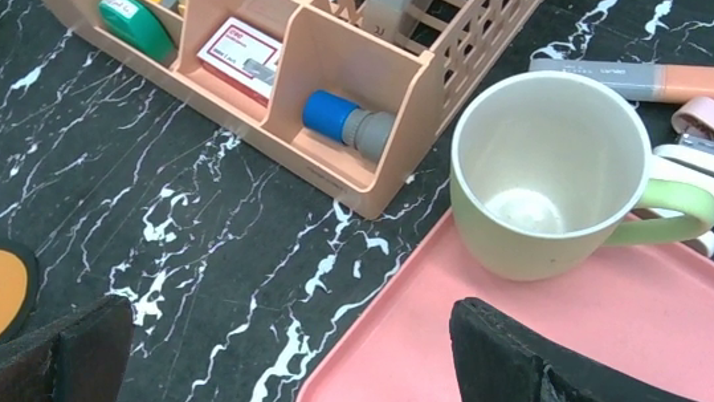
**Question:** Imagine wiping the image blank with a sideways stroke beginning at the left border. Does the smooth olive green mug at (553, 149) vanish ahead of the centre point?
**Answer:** no

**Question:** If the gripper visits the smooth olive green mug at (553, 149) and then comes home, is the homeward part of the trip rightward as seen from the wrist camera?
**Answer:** no

